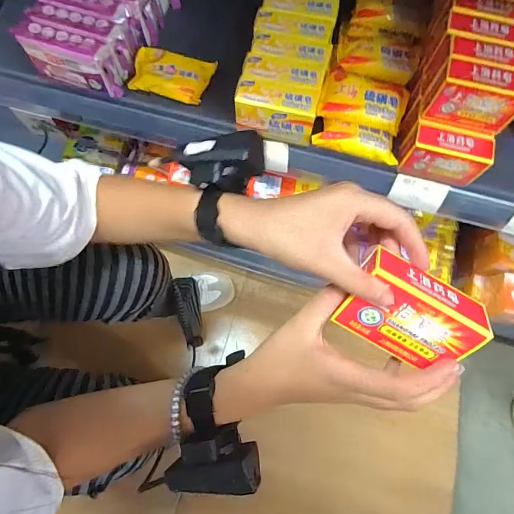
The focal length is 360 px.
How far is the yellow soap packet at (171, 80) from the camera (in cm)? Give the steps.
Endpoints: (134, 64), (209, 83)
Physical span ≈ 10.8 cm
Apparent span = √((209 − 134)² + (83 − 64)²) = 77 px
Depth = focal length × physical span / apparent span = 360 × 10.8 / 77 = 50.5 cm
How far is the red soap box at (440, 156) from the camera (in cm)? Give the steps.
Endpoints: (401, 139), (493, 163)
Physical span ≈ 11.8 cm
Apparent span = √((493 − 401)² + (163 − 139)²) = 95 px
Depth = focal length × physical span / apparent span = 360 × 11.8 / 95 = 44.7 cm
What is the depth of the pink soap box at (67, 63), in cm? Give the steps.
Endpoints: (18, 42), (121, 74)
Physical span ≈ 14.4 cm
Apparent span = √((121 − 18)² + (74 − 42)²) = 108 px
Depth = focal length × physical span / apparent span = 360 × 14.4 / 108 = 48.0 cm
